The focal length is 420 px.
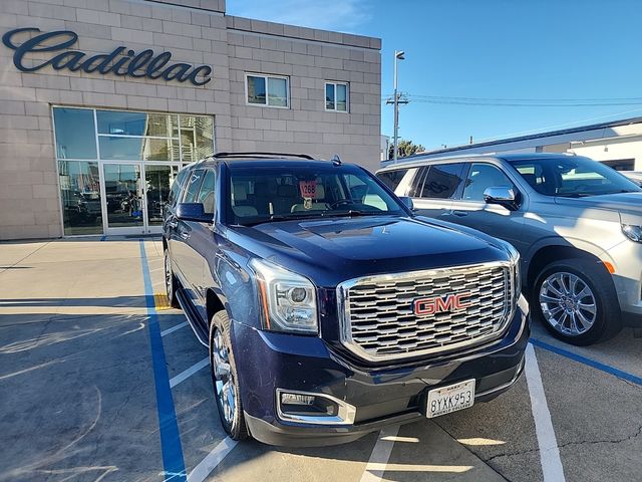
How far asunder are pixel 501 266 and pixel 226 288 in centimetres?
173

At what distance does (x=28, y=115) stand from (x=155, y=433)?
43.6 ft

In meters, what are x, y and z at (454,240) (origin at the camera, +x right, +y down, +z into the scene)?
(0.86, 0.00, 2.67)

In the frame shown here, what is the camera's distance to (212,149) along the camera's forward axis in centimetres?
1479

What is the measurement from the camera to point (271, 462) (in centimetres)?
257

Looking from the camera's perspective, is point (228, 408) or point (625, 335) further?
point (625, 335)

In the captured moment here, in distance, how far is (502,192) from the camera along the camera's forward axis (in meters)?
4.73

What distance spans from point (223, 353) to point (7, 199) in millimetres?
13387

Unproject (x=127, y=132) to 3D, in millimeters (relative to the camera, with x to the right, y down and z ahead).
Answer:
(-6517, -3673, 14031)

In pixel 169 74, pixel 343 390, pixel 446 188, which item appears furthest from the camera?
pixel 169 74

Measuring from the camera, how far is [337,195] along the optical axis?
3.84m

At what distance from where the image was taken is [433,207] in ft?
20.4

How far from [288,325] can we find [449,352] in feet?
3.13

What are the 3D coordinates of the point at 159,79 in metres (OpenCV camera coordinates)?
(-5.31, -5.31, 13.71)

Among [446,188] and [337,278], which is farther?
[446,188]

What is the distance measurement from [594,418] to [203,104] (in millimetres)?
14179

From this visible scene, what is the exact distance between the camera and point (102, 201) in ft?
45.9

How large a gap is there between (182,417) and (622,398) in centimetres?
338

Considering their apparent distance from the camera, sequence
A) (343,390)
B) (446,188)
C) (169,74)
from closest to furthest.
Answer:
(343,390)
(446,188)
(169,74)

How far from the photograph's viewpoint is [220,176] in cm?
359

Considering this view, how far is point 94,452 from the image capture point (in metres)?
2.69

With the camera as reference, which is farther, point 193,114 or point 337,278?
point 193,114

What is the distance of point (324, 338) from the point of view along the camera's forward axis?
215cm
